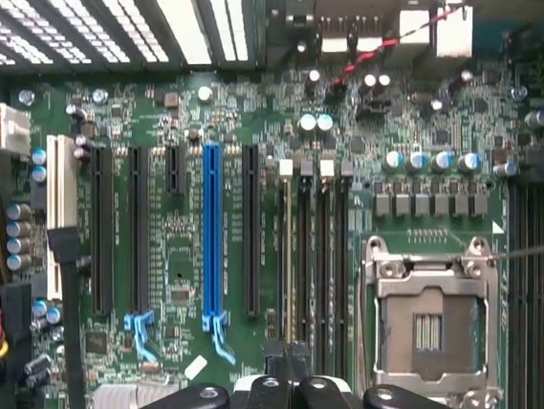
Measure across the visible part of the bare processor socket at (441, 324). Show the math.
Actual span ≈ 6.7 cm
Edge pixels: (375, 327), (498, 323)
Apparent span = √((498 - 375)² + (327 - 323)²) = 123 px
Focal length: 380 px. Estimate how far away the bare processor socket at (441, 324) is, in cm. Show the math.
Distance = focal length × actual span / apparent span = 380 × 6.7 / 123 = 20.7 cm
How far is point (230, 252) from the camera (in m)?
0.208
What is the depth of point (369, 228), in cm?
20.6
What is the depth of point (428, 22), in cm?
17.8
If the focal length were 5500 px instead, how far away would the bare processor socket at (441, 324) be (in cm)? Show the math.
Distance = focal length × actual span / apparent span = 5500 × 6.7 / 123 = 299.6 cm
